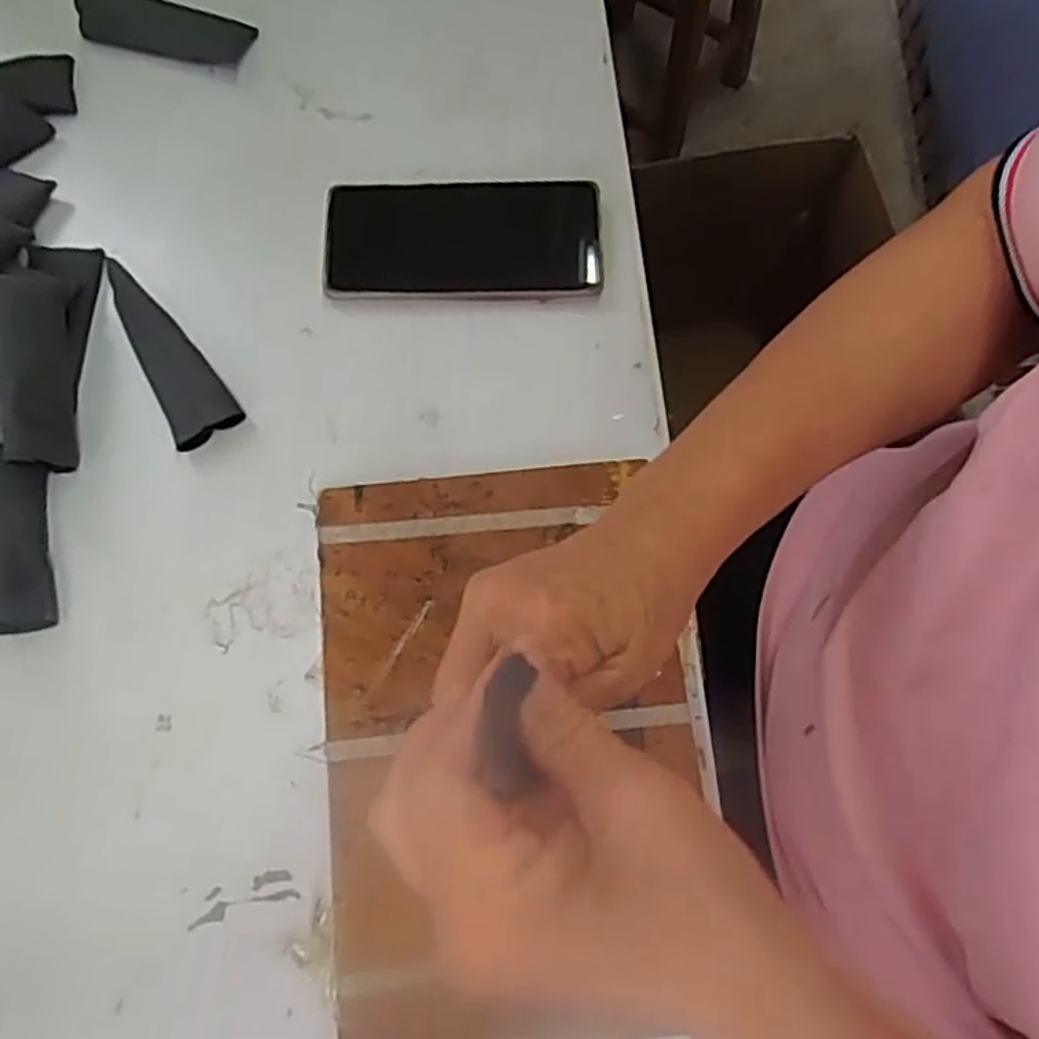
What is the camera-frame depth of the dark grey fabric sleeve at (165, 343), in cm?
44.4
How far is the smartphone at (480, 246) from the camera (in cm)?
47.8
